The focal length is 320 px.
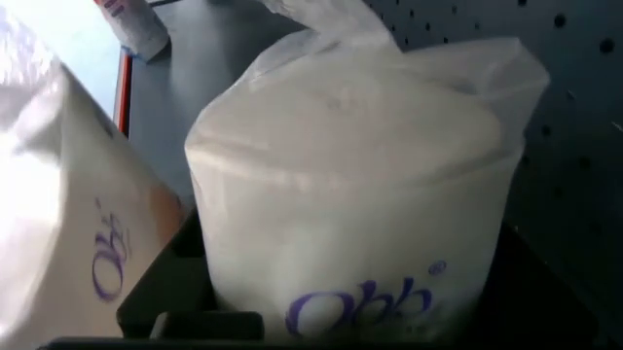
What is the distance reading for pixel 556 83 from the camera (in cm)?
18.1

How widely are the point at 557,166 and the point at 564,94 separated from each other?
1.61 inches

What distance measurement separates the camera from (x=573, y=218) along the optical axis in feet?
0.605

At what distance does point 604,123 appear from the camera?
0.162m

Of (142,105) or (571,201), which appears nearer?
(571,201)

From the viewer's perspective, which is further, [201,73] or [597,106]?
[201,73]

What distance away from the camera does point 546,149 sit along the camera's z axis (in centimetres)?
19.2

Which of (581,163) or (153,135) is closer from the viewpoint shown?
(581,163)

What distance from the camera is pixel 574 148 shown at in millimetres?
177

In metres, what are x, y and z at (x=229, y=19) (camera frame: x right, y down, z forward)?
(-0.139, -0.275, 0.568)

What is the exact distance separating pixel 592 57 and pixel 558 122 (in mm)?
36

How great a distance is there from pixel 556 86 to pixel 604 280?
0.109 meters

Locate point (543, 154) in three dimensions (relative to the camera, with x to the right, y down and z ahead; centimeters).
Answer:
(14.2, -1.3, 19.5)

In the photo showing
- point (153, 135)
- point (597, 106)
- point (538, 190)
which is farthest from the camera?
point (153, 135)

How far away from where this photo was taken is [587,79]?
0.166 m

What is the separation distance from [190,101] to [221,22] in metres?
0.219

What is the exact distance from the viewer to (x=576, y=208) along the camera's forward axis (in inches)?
7.16

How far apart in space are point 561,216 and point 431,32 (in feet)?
0.588

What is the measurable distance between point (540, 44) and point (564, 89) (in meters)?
0.031

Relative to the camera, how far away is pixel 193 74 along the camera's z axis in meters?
0.464

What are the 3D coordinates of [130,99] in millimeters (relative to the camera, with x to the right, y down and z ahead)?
(-239, -103, 436)

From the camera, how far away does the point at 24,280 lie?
10.2 cm

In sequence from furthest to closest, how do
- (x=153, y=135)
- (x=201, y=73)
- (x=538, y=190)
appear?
(x=201, y=73) > (x=153, y=135) > (x=538, y=190)
